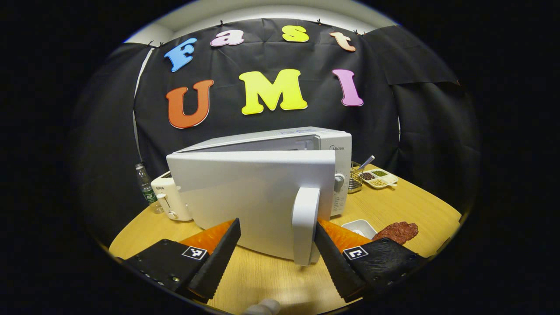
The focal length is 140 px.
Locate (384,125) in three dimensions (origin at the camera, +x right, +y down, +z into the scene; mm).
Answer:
(735, -269, 732)

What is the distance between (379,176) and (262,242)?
516mm

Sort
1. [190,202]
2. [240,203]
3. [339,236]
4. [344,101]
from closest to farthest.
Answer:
[339,236]
[240,203]
[190,202]
[344,101]

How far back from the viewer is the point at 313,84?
0.682m

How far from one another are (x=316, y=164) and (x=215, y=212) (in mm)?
193

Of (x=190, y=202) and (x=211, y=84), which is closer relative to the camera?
(x=190, y=202)

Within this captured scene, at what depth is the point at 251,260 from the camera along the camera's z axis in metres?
0.209

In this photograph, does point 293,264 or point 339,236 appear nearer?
point 339,236

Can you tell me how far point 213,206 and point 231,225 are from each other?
0.096 m

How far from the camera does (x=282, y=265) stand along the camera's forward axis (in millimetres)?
193

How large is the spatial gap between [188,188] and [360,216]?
406 mm

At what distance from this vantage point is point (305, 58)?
0.635 metres

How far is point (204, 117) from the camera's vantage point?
0.615 m

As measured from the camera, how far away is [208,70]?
557 mm

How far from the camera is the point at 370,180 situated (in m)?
0.443

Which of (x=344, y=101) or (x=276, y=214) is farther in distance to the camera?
(x=344, y=101)

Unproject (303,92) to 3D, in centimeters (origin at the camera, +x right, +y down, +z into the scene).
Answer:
(13.9, -42.0, 68.7)

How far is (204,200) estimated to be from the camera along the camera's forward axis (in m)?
0.204

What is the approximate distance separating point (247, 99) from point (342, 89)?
1.842 feet

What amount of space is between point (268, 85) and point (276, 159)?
68.6 cm

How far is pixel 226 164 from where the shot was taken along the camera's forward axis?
0.154 meters

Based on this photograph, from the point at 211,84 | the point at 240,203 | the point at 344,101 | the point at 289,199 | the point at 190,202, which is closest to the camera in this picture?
the point at 289,199

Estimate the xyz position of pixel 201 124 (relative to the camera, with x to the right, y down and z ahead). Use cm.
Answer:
(-39.4, -20.2, 62.1)
